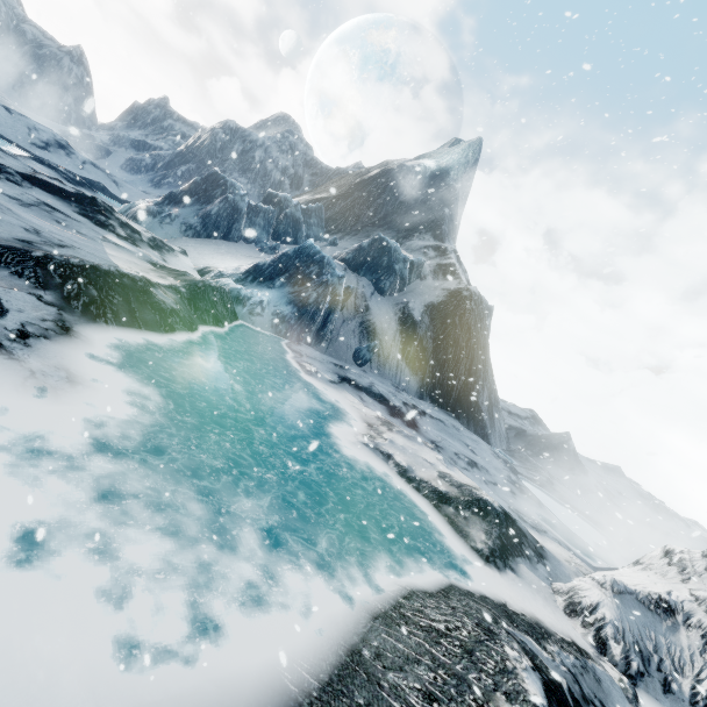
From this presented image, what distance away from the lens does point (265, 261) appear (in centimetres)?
2429

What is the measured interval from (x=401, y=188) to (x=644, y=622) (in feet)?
157

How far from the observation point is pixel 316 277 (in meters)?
25.1

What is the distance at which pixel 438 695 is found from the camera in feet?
14.3

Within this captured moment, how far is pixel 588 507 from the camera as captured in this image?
26.6m

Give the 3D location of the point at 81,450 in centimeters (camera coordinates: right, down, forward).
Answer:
(-410, 145, 560)

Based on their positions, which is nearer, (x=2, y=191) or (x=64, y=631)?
(x=64, y=631)

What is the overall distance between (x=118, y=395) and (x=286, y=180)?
79551mm

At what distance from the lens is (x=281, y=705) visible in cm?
377

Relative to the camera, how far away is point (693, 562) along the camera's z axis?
37.3 feet

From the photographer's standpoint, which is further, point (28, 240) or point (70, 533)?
point (28, 240)

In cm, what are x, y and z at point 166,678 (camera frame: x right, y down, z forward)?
(-178, 309, 359)

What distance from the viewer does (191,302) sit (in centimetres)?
1468

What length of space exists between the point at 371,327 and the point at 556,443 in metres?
23.1

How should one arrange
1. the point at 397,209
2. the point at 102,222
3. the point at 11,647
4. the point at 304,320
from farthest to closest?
1. the point at 397,209
2. the point at 304,320
3. the point at 102,222
4. the point at 11,647

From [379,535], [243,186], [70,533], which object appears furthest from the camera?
[243,186]

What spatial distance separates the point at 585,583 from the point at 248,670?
9.73 metres

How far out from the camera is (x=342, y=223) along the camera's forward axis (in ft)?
145

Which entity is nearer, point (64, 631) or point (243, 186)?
point (64, 631)

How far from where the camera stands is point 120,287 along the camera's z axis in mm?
10993

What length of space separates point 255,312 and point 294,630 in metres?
17.5

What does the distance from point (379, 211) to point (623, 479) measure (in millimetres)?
54678

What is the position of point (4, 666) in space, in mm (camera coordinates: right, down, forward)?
(-2851, 2549, 3053)
